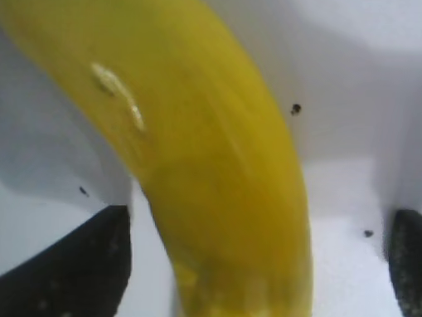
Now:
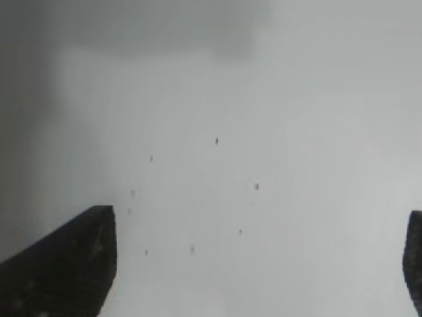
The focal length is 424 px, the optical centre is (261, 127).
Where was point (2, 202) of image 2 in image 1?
out of view
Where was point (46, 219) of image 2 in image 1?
out of view
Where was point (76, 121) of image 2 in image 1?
out of view
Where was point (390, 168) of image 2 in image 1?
out of view
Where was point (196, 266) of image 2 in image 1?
out of view
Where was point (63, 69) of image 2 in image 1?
out of view
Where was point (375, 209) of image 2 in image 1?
out of view
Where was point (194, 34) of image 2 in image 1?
out of view
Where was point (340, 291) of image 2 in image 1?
out of view
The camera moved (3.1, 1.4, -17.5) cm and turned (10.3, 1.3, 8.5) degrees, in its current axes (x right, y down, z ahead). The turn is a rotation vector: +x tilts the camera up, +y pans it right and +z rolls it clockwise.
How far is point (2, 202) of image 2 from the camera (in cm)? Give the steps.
Match in image 1: out of view, so can't triangulate
Depth ≈ 30.9 cm
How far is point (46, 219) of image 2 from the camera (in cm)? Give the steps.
Match in image 1: out of view, so can't triangulate
Depth ≈ 30.9 cm
